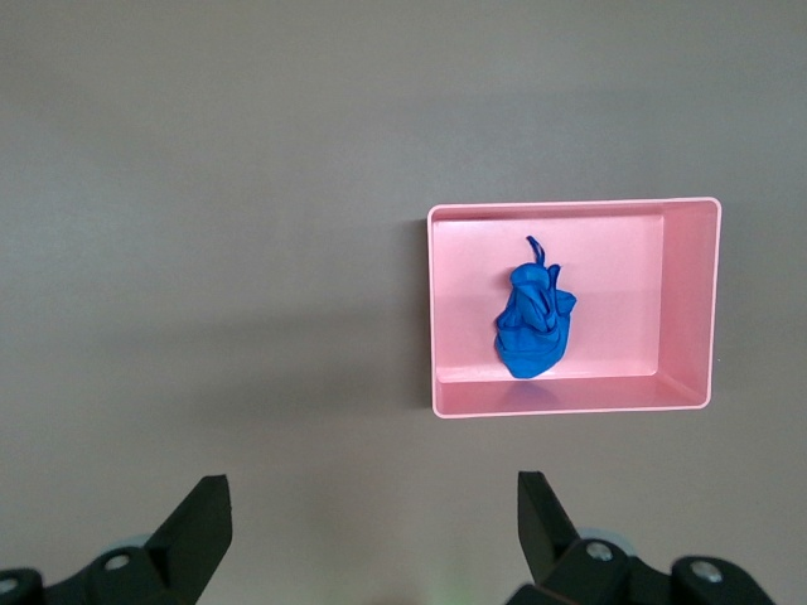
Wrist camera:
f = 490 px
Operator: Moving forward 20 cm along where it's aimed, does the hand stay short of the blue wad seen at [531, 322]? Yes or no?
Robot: yes
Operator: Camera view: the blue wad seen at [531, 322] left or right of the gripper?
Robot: right
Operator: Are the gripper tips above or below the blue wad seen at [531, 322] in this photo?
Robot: below
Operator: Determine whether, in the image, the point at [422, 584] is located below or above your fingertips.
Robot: below
